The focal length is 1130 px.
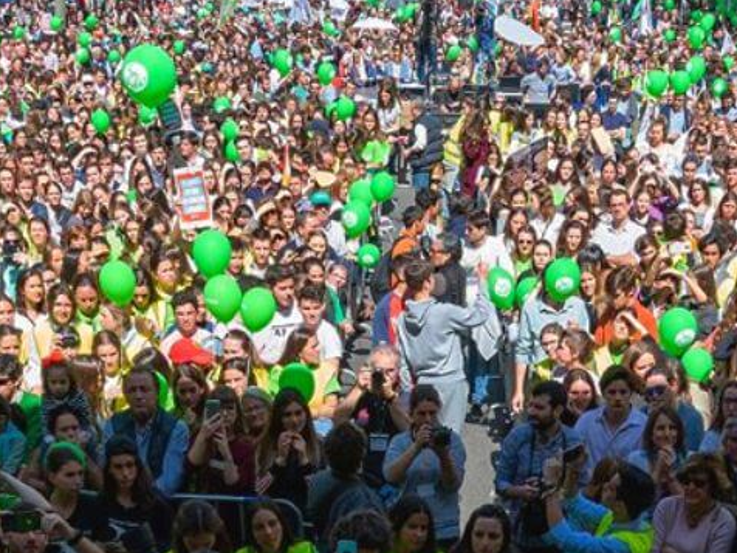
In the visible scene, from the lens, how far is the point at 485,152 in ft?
38.0

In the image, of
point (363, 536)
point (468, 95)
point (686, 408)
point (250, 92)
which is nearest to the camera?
point (363, 536)

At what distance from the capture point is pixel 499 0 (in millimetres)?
20832

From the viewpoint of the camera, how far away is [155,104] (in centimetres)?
1071

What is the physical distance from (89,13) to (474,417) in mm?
22321

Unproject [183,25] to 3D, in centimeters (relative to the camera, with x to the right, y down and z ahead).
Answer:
(-451, -610, 2696)

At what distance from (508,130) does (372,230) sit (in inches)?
144

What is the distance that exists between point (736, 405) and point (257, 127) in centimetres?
734

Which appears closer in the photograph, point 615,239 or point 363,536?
point 363,536

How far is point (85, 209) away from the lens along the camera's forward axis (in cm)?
843

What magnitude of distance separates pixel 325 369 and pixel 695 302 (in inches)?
101

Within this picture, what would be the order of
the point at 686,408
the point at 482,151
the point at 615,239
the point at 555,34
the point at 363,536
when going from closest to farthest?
the point at 363,536
the point at 686,408
the point at 615,239
the point at 482,151
the point at 555,34

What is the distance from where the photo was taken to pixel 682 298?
7.29 m

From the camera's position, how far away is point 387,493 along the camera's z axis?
497 centimetres

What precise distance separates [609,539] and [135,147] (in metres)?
7.41

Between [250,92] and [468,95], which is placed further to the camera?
[468,95]

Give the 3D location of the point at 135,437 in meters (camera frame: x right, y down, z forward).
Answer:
(-1.07, 0.73, 5.17)

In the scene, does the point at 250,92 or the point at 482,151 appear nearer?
the point at 482,151

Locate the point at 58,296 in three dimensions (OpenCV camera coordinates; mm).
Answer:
(-1815, 115, 6539)

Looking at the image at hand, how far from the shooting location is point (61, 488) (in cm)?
429

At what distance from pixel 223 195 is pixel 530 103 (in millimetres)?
7834

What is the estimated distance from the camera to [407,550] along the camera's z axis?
404 cm

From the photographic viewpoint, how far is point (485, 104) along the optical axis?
13.7 metres
